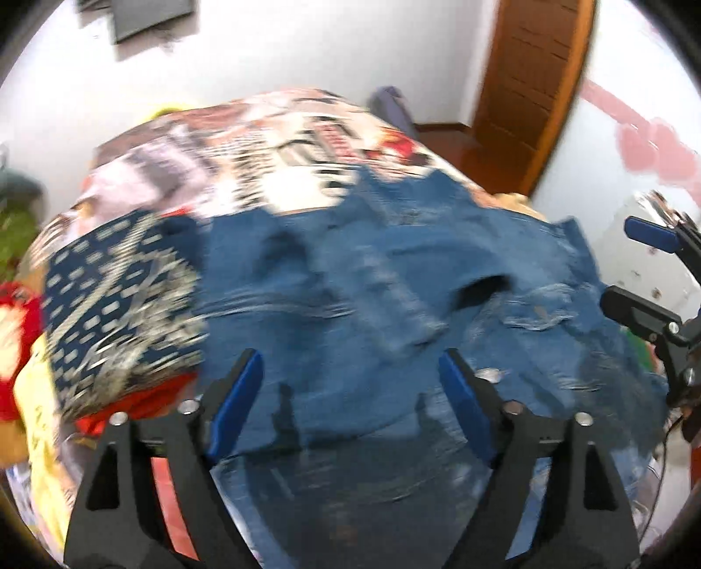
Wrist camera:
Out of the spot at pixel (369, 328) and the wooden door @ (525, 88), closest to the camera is the spot at pixel (369, 328).
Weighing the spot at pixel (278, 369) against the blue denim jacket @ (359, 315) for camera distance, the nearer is the spot at pixel (278, 369).
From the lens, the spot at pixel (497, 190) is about 54.6 inches away.
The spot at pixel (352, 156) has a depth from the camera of 19.5 inches.
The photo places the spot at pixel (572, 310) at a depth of 10.0 inches.
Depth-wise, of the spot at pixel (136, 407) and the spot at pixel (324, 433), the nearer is the spot at pixel (324, 433).
